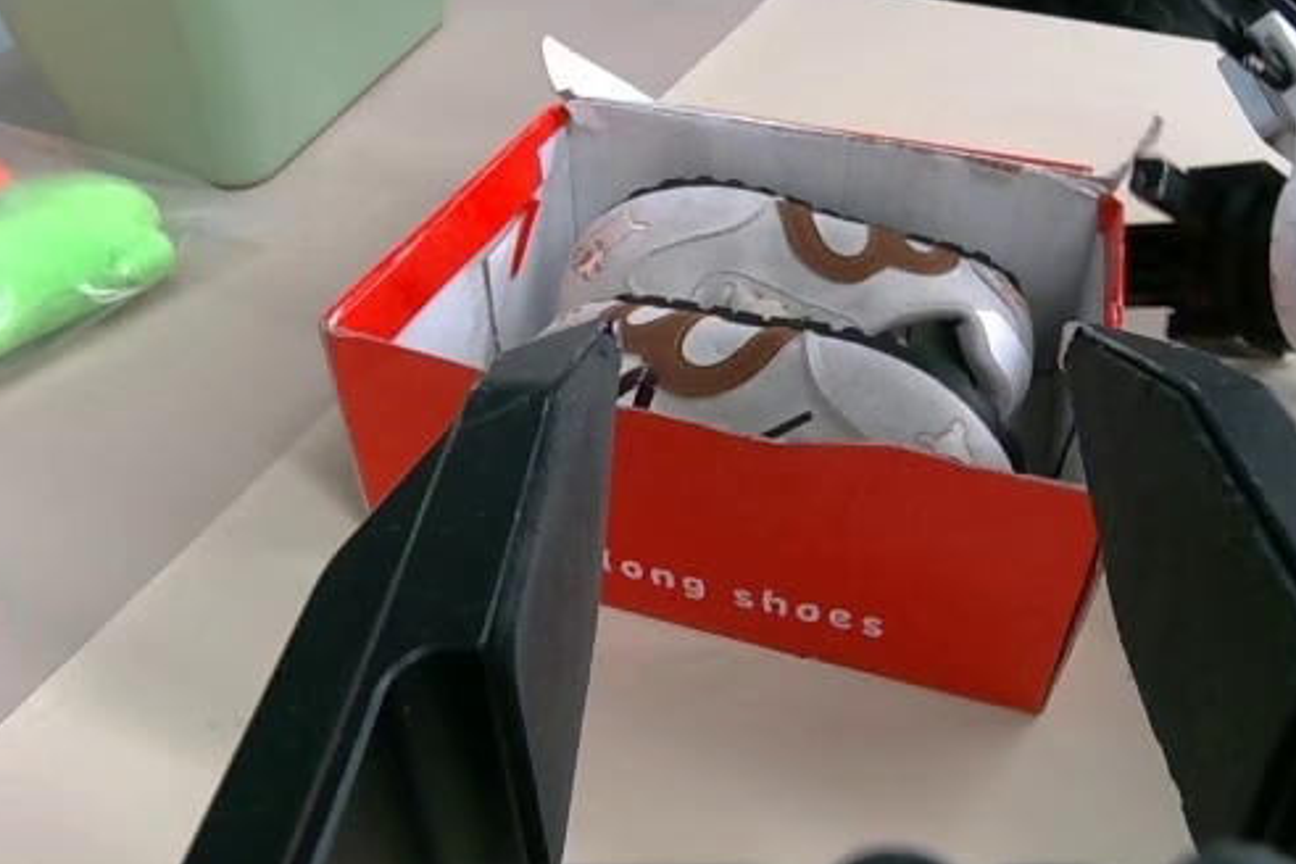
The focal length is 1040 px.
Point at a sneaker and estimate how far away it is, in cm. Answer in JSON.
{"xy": [709, 246], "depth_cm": 32.1}
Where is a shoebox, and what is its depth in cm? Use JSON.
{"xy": [931, 570], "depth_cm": 24.1}
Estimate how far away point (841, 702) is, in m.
0.261
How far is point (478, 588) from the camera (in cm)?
6.2
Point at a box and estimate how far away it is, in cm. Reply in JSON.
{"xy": [206, 14], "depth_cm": 42.3}
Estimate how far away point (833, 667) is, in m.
0.269
